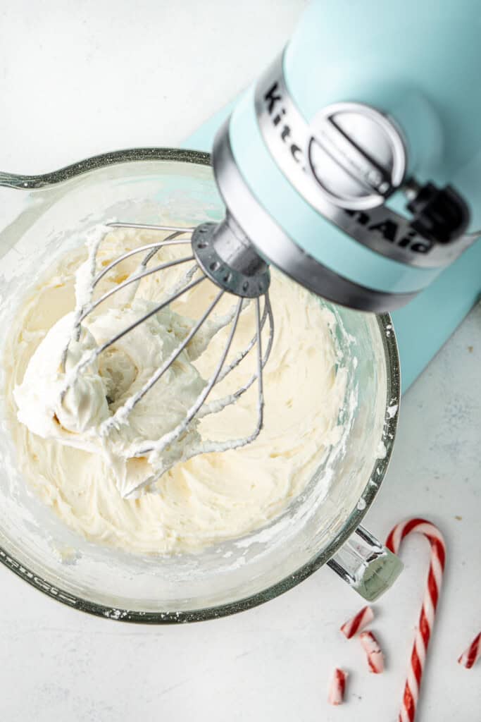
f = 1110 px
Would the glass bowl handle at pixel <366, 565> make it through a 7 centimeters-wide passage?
Yes.
